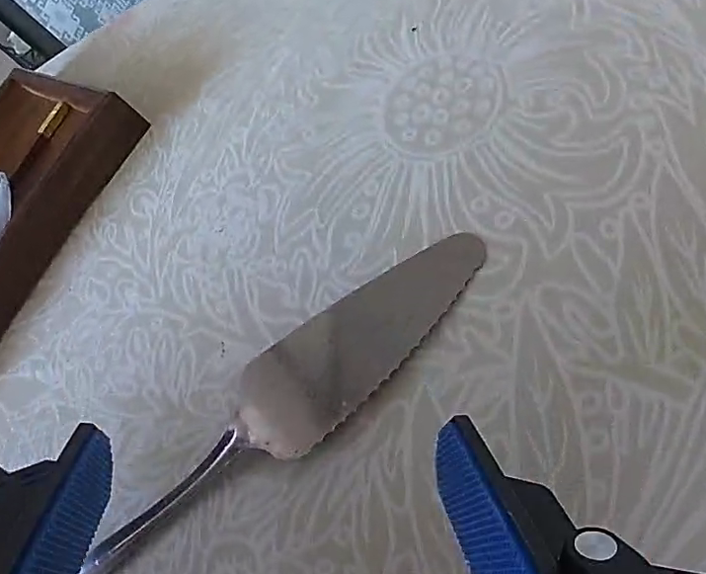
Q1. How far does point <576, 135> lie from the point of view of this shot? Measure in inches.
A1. Approximately 6.6 in

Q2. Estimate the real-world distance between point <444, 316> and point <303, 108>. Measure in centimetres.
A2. Approximately 11.2 cm

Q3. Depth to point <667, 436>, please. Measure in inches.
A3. Approximately 4.8 in

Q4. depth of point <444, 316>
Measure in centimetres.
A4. Approximately 16.4 cm

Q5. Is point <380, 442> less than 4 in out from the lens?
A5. No

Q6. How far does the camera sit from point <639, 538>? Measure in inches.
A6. Approximately 4.5 in

